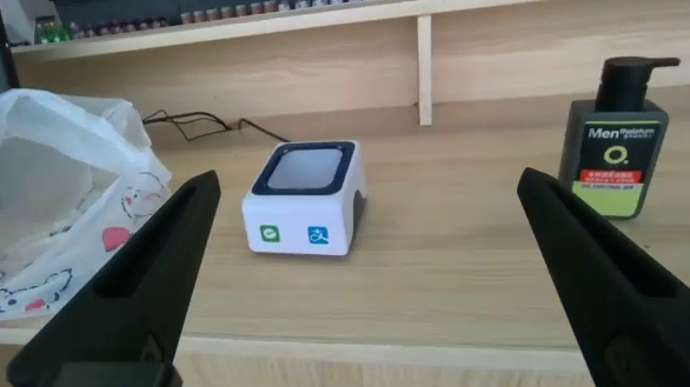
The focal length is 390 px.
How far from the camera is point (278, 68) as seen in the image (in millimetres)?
692

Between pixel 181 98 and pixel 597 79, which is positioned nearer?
pixel 597 79

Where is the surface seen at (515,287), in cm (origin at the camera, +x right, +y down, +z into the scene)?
(13.0, 7.2, 29.4)

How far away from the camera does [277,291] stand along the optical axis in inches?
12.77

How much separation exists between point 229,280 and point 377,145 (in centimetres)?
29.9

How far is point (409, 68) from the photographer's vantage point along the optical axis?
2.140 feet

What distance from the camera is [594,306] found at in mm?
82

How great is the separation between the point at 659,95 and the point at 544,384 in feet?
1.801

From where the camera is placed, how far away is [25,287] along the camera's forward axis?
1.108 feet

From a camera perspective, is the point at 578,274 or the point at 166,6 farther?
the point at 166,6

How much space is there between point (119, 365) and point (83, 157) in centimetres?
50.3

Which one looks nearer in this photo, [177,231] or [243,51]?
[177,231]

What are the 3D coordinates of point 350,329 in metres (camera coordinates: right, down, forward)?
(0.004, 0.099, 0.279)

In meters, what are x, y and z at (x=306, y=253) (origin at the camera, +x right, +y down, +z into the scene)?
(-0.035, 0.055, 0.349)

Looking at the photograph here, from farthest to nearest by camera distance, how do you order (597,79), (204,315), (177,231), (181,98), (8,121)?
1. (181,98)
2. (597,79)
3. (8,121)
4. (204,315)
5. (177,231)

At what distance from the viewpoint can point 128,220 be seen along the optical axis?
38.4 cm

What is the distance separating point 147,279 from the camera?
7.9 centimetres

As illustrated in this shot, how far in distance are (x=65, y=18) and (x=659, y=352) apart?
9.535 feet

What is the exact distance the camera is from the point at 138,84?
74.6 centimetres

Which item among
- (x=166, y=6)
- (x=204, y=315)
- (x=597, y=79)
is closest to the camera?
(x=204, y=315)

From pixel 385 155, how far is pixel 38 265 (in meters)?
0.398

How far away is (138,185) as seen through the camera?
0.416m

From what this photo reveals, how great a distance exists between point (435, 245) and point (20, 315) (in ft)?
1.199
